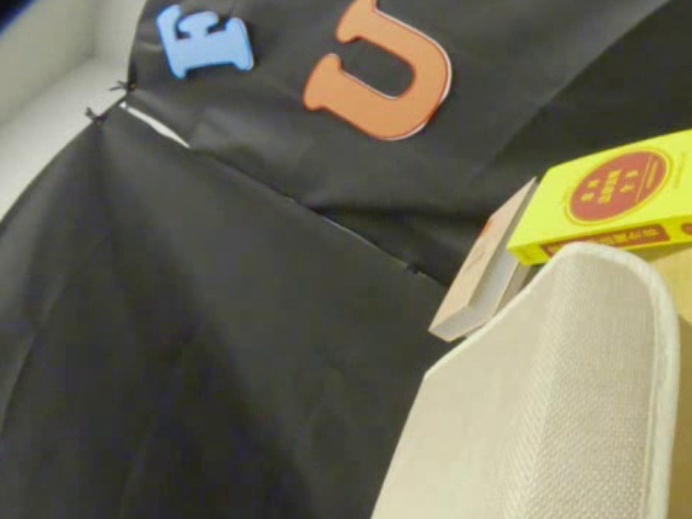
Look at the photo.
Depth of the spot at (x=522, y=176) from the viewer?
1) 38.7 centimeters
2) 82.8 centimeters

2)

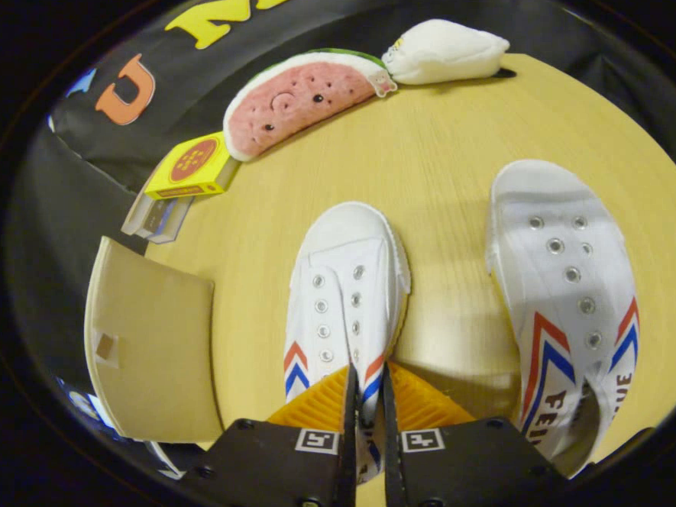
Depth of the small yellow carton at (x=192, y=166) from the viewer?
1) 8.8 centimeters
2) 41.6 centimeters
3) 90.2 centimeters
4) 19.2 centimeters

2)

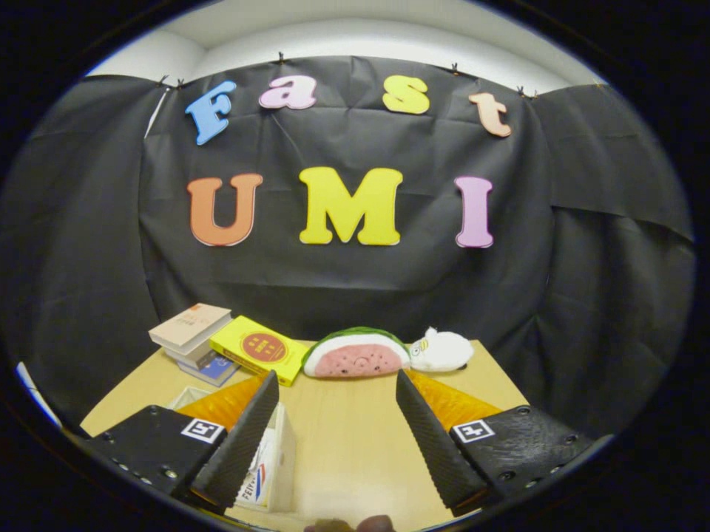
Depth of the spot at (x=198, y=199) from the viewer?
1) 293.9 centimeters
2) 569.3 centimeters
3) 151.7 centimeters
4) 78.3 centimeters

4)

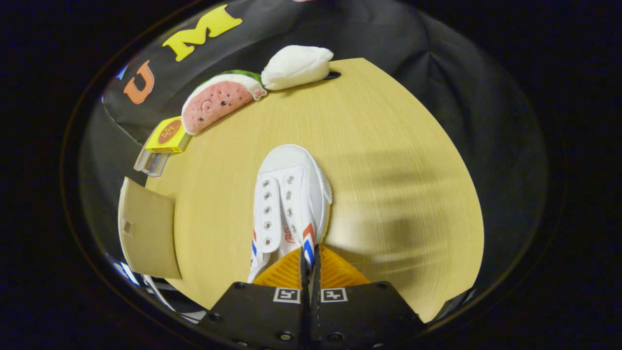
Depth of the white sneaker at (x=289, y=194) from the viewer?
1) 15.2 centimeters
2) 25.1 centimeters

1)

